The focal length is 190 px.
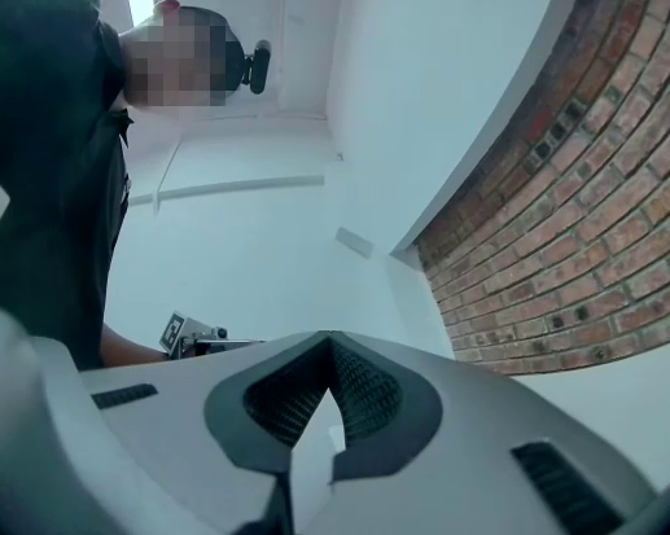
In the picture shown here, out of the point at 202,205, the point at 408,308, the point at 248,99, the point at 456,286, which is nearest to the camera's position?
the point at 456,286

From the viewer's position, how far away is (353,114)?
104.5cm

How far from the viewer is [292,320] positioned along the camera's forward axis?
3.125 feet

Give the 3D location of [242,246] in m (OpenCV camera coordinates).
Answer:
(-0.538, -0.112, 1.079)

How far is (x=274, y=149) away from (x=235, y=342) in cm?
157.0

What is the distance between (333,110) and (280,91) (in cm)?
58.7

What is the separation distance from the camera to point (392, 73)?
59.3 cm

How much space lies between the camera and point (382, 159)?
86.6 cm

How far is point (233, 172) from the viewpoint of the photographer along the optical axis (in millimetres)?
1224

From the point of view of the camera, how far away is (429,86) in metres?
0.455

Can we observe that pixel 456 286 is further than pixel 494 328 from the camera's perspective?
Yes

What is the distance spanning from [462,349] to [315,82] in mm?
2269

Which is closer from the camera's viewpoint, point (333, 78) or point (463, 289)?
point (463, 289)

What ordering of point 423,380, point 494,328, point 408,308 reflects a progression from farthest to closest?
1. point 408,308
2. point 494,328
3. point 423,380

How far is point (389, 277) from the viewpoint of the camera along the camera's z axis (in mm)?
964

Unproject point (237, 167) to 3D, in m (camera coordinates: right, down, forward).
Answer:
(-0.728, -0.723, 1.244)

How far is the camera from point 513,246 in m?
0.484

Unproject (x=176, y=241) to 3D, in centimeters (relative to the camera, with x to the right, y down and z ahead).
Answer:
(-98.6, -13.3, 102.1)

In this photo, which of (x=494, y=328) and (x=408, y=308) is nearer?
(x=494, y=328)

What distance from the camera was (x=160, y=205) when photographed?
1096 millimetres

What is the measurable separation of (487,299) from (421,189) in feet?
1.560

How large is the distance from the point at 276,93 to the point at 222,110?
607mm

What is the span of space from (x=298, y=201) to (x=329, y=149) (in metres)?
0.594
